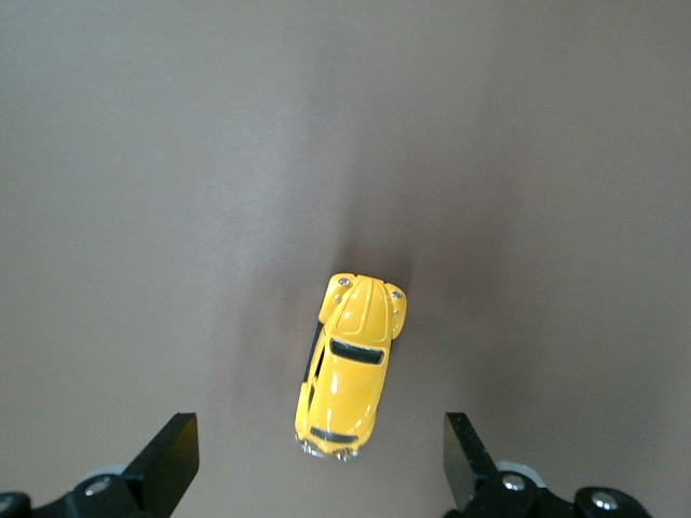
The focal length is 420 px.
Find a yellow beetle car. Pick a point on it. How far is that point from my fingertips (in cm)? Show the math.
Where the fingertips would meet: pixel (322, 421), depth ≈ 16.4 cm
Yellow beetle car: pixel (363, 308), depth ≈ 21.9 cm
Ahead = object depth − fingertip depth = 21.9 − 16.4 = 5.5 cm
Right of the fingertips ≈ 1.8 cm
Down from the fingertips ≈ -3.9 cm
Total distance = √(ahead² + right² + down²) = √(5.5² + 1.8² + (-3.9)²) = 7.0 cm
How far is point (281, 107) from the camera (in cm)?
23.7
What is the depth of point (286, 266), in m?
0.25
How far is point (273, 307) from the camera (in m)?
0.25
